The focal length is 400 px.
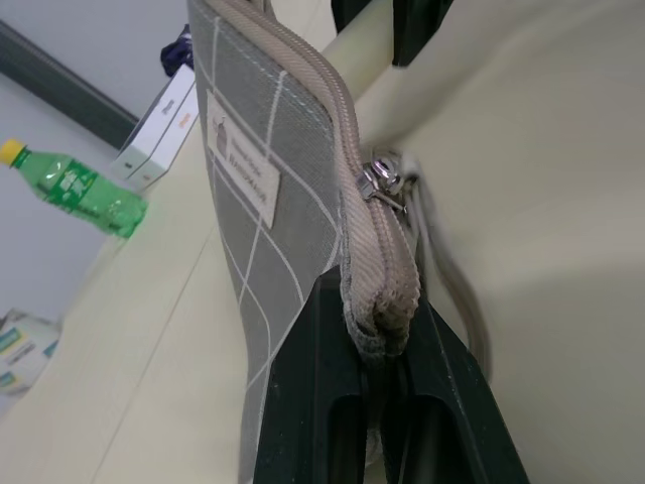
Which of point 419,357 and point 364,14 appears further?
point 364,14

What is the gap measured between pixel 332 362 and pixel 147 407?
213mm

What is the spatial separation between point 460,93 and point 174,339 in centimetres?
21.6

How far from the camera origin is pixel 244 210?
0.152m

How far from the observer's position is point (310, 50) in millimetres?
95

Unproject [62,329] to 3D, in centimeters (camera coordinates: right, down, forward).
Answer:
(-31.6, 10.5, 48.5)

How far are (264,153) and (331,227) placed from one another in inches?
1.43

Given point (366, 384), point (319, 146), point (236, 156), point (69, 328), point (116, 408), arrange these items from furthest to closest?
point (69, 328)
point (116, 408)
point (236, 156)
point (319, 146)
point (366, 384)

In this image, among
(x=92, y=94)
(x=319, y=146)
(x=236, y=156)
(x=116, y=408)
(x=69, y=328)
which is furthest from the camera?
(x=92, y=94)

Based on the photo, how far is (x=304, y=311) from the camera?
74 millimetres

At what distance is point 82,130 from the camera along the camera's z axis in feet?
2.742

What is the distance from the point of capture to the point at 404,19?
0.136m

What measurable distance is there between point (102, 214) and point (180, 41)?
30.9 centimetres

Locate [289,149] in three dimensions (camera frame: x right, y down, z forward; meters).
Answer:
(-0.009, -0.026, 0.112)

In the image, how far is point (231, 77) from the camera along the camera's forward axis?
126 mm

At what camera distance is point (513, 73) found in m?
0.159

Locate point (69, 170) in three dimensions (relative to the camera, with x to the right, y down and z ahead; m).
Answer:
(-0.278, -0.080, 0.436)

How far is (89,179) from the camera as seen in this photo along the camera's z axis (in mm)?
447

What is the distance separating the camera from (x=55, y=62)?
0.775 metres

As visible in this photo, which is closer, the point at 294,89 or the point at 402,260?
the point at 402,260

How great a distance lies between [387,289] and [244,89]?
0.088 meters

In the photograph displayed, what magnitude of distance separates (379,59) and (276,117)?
2.51 inches

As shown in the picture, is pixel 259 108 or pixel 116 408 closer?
pixel 259 108
